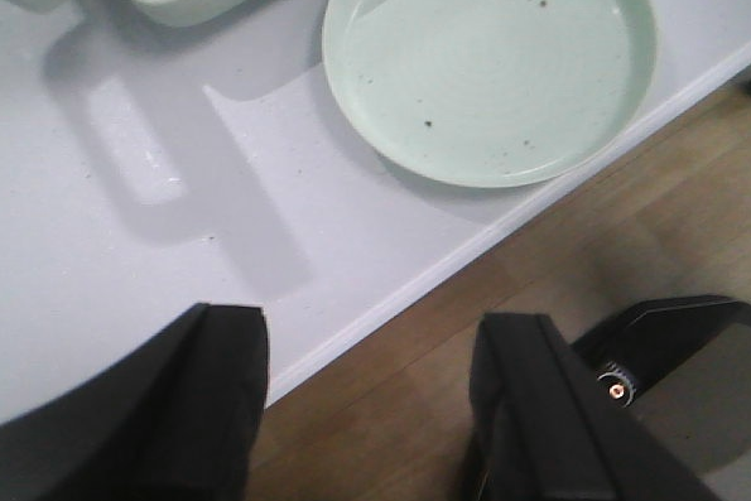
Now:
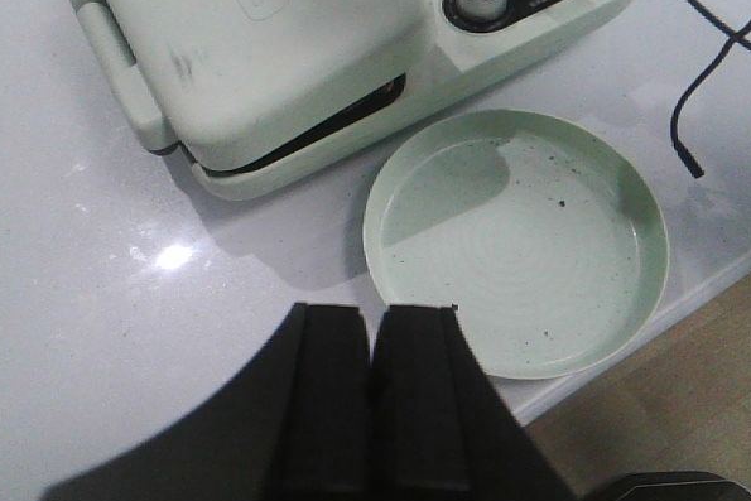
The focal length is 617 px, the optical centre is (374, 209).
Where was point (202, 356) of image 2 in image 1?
[170, 195]
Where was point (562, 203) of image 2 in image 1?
[543, 3]
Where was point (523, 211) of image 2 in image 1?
[500, 15]
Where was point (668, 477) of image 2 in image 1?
[679, 303]
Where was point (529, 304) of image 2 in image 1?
[506, 115]
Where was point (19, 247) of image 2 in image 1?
out of view
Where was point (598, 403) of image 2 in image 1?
[610, 239]
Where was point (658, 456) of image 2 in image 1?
[669, 284]
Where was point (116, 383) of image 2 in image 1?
[87, 227]
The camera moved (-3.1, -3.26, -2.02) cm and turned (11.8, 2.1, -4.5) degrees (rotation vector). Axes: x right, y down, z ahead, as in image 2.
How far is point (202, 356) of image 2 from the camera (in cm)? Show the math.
Same point in image 1: (170, 195)
Lens distortion: small
With the camera's turn undone = (170, 195) rotated by (-11.8, -2.1, 4.5) degrees = (138, 306)
Shift in x = 138 - 202 = -64 px
Pixels from centre = 138 - 374 = -236 px
Depth = (focal length * move right - pixels from centre * move ahead) / shift = (617 * (-3.1) - (-236) * (-2.02)) / (-64) = (-1912.7 - 476.72) / (-64) = -2389.42 / (-64) = 37.3 cm
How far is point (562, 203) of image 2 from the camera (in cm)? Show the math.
Same point in image 1: (543, 3)
Lens distortion: small
With the camera's turn undone = (543, 3) rotated by (-11.8, -2.1, 4.5) degrees = (522, 150)
Shift in y = 150 - 203 = -53 px
Pixels from centre = 150 - 209 = -59 px
Depth = (focal length * move down - pixels from centre * move ahead) / shift = (617 * (-3.26) - (-59) * (-2.02)) / (-53) = (-2011.42 - 119.18) / (-53) = -2130.6 / (-53) = 40.2 cm
